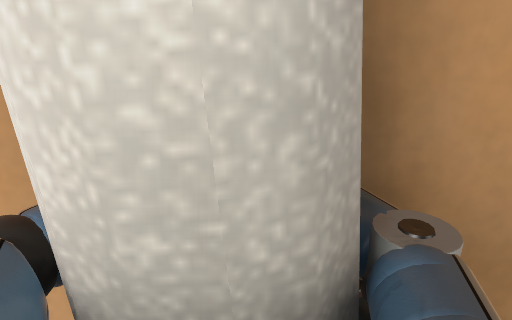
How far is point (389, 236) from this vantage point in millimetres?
78

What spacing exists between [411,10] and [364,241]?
7.4 centimetres

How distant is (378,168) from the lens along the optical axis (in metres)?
0.136

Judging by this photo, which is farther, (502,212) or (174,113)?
(502,212)

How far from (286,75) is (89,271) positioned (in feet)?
0.119

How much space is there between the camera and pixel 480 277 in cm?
15.5

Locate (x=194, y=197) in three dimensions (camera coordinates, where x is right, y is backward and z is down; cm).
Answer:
(-0.7, -4.5, 0.4)

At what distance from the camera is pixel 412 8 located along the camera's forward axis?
0.386 feet

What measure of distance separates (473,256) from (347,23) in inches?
5.33

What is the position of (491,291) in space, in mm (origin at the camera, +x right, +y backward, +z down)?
(93, -158, 52)

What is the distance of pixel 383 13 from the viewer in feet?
0.386

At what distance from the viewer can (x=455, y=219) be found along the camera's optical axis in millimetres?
145

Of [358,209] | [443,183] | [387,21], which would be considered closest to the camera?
[358,209]

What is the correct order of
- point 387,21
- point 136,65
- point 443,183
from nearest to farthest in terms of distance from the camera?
point 136,65 < point 387,21 < point 443,183

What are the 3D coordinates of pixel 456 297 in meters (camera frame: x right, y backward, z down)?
(0.031, -0.061, 0.021)

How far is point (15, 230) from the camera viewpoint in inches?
2.95

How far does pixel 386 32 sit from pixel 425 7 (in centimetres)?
1.3

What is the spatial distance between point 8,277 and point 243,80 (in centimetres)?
5.1

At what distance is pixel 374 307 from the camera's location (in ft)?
0.228

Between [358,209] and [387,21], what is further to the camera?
[387,21]

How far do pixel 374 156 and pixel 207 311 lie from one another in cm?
9.8

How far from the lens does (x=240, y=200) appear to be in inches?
1.81

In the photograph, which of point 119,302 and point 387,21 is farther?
point 387,21
